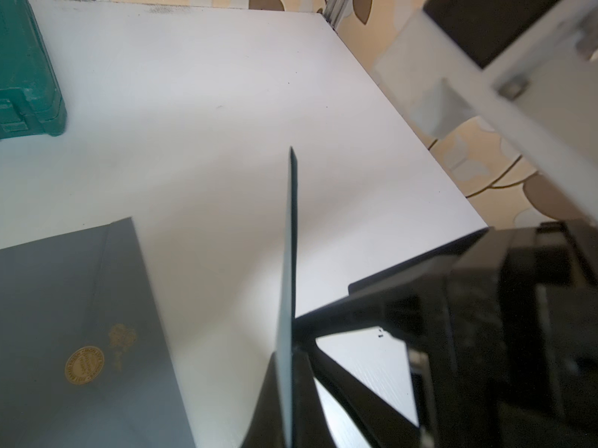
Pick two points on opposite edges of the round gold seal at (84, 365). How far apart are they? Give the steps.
Actual size ≈ 2.5 cm
Edge pixels: (72, 353), (95, 376)
Size in pixels = √((95 - 72)² + (376 - 353)²) = 33 px
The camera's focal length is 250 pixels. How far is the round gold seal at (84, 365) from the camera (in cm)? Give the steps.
Depth = focal length × actual size / size in pixels = 250 × 2.5 / 33 = 18.9 cm
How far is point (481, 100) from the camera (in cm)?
7.1
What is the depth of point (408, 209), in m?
0.41
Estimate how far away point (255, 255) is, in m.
0.28
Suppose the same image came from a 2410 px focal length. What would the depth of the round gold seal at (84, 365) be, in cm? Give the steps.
Depth = focal length × actual size / size in pixels = 2410 × 2.5 / 33 = 182.6 cm
